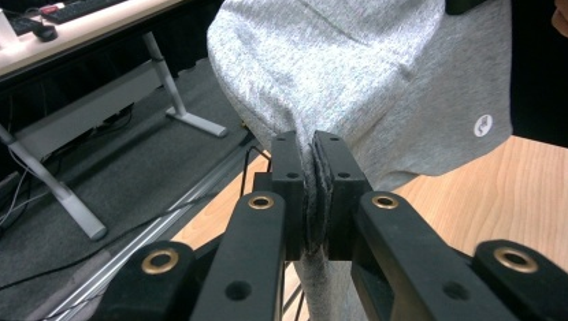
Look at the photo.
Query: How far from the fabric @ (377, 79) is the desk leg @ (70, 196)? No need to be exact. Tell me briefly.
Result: Somewhere around 171 cm.
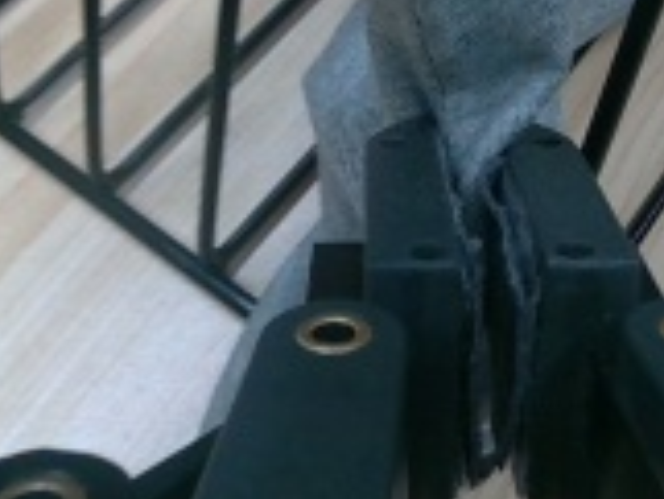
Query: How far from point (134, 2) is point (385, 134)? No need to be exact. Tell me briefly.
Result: Somewhere around 12 cm.
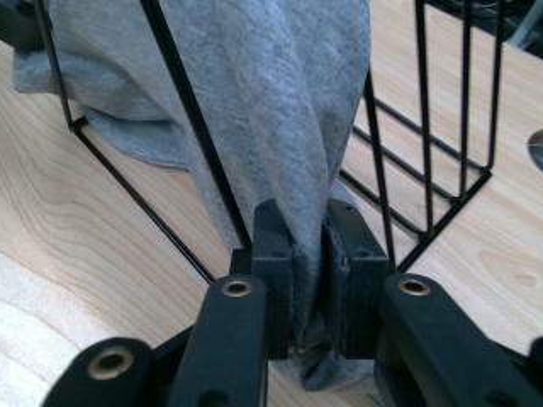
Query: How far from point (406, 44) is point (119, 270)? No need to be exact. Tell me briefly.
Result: Somewhere around 26 cm.
